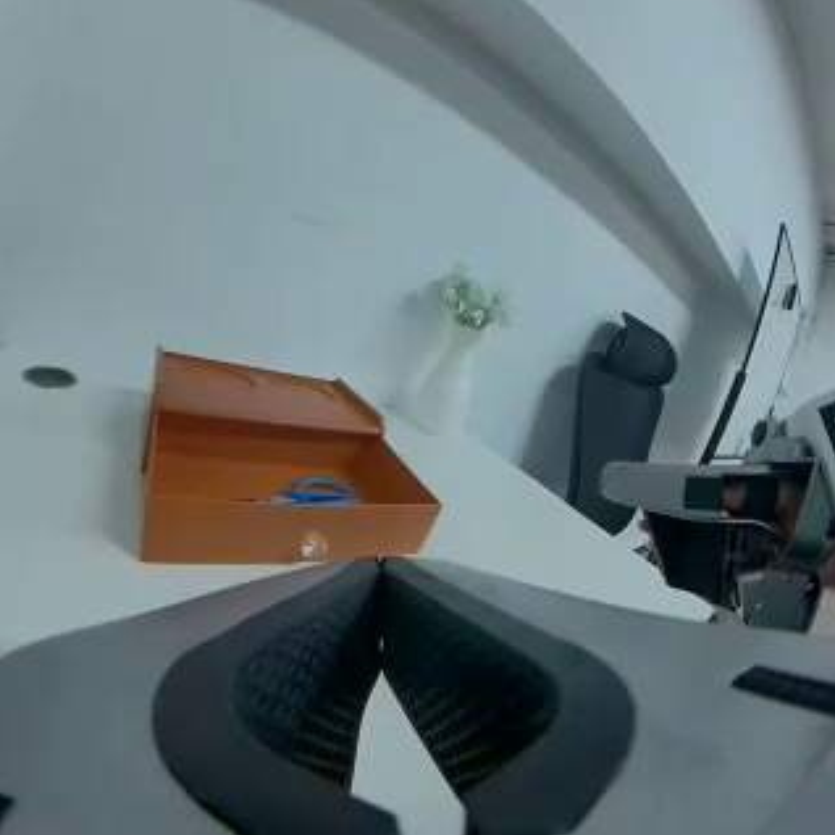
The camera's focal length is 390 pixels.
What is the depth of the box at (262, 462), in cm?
42.3
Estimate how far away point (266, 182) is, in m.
0.600
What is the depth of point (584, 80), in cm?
66.9
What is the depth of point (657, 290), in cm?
129.5
